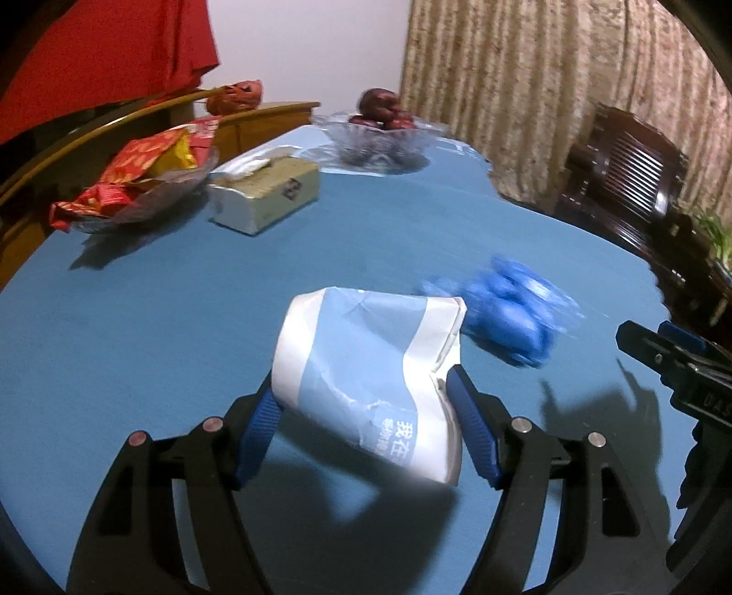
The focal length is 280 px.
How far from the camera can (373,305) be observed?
0.375 feet

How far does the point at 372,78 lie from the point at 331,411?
2.330 meters

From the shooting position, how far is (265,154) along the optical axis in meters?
0.278

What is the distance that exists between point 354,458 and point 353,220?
256 millimetres

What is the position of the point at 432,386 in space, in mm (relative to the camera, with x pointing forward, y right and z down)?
(108, 26, 35)

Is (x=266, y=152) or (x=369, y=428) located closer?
(x=369, y=428)

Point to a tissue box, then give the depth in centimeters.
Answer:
(265, 192), 26.9 centimeters

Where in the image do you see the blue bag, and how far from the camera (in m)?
[507,315], 0.175 m

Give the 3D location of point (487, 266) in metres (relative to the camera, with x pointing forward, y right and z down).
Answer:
(0.269, 0.122, -0.035)

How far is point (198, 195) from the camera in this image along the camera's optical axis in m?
0.381

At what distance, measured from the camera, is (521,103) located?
140.8cm

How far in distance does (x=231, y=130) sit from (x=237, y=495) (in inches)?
46.17

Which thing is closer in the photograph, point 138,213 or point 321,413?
point 321,413

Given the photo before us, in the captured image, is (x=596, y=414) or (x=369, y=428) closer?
(x=369, y=428)

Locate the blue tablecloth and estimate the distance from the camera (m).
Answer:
[183, 329], 0.192 m

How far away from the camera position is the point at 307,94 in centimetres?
137.9

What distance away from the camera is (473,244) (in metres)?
0.297

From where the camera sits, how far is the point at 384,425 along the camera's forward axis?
8.8cm

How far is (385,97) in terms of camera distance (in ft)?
1.355

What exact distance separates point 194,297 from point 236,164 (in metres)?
0.153
